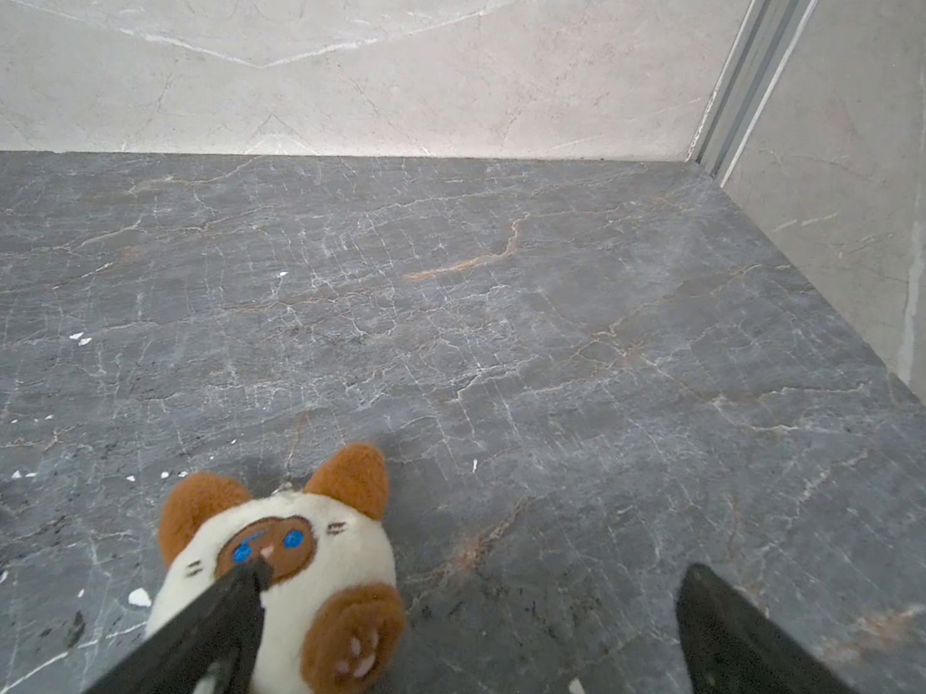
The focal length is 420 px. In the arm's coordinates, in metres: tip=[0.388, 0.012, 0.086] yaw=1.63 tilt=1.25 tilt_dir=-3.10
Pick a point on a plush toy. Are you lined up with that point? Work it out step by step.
Plush toy: at (332, 602)
Where the gripper would land if it went straight down: (470, 660)
Offset right in the picture ≈ -0.043 m
Offset up in the picture ≈ 0.006 m
Picture right, in the arm's axes = (cos(yaw), sin(yaw)) = (cos(1.63), sin(1.63)) = (-0.059, 0.998)
Picture up, in the arm's axes = (-sin(yaw), cos(yaw)) = (-0.998, -0.059)
Move = offset right × picture right + offset up × picture up = -0.043 × (-0.059, 0.998) + 0.006 × (-0.998, -0.059) = (-0.003, -0.043) m
Target = tip + move = (0.388, 0.012) + (-0.003, -0.043) = (0.385, -0.031) m
Distance to move = √((-0.003)² + (-0.043)²) = 0.043 m
Lined up (within 0.02 m)? 0.043 ≥ 0.02, so no
